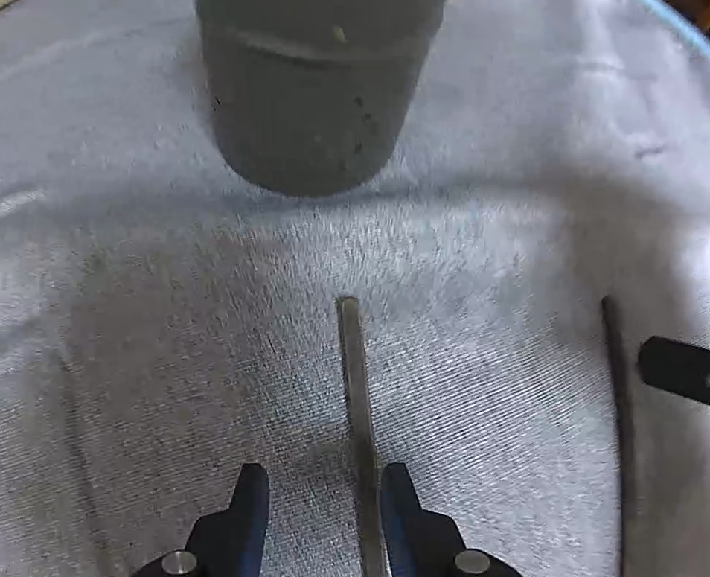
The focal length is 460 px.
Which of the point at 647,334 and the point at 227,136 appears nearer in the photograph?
the point at 227,136

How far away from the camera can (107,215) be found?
0.15 m

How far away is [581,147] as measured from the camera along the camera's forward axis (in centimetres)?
21.0

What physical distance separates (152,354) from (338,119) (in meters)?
0.09

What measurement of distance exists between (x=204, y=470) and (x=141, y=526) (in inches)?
1.08

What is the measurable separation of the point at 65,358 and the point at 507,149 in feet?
0.65

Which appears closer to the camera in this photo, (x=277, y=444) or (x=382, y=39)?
(x=382, y=39)

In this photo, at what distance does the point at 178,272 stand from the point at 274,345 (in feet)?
0.14

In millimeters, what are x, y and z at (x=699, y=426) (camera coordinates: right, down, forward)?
(165, 56, 163)

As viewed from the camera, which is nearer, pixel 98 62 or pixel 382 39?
pixel 382 39

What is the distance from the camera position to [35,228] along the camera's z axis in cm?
14.6

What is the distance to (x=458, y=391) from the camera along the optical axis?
14.8cm

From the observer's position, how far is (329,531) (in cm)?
12.4

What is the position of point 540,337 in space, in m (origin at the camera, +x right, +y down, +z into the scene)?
(0.070, 0.017, 0.162)

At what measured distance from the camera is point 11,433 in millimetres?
116

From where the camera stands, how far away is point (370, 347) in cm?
14.9

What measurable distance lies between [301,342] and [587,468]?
0.12 meters

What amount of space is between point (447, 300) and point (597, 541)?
110 mm

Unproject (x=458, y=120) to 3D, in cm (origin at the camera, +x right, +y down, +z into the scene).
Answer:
(4.8, -7.9, 19.9)

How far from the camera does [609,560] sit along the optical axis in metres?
0.13

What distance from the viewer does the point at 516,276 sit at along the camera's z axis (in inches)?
6.69

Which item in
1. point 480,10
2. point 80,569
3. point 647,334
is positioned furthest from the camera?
point 480,10

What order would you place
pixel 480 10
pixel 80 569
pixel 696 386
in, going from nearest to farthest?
pixel 80 569 → pixel 696 386 → pixel 480 10
